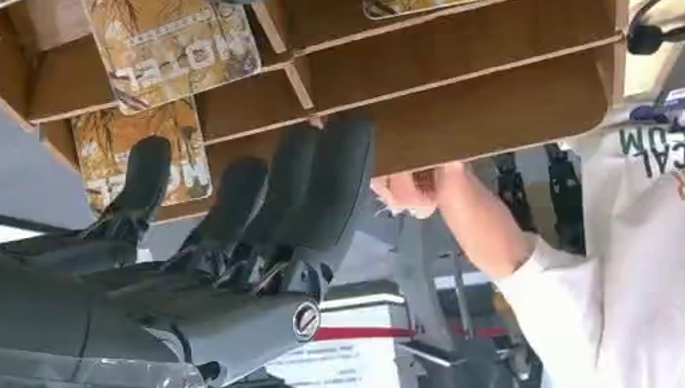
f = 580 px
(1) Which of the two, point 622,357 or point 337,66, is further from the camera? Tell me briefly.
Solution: The farther one is point 622,357.
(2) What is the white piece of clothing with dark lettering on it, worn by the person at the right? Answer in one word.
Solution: Shirt
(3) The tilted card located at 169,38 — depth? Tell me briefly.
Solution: Roughly 17.8cm from the viewpoint.
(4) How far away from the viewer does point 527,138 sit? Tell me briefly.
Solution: Close to 21.0cm.
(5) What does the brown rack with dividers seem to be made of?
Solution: It seems to be made of wood.
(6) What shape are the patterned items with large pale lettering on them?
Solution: Rectangular with rounded corners
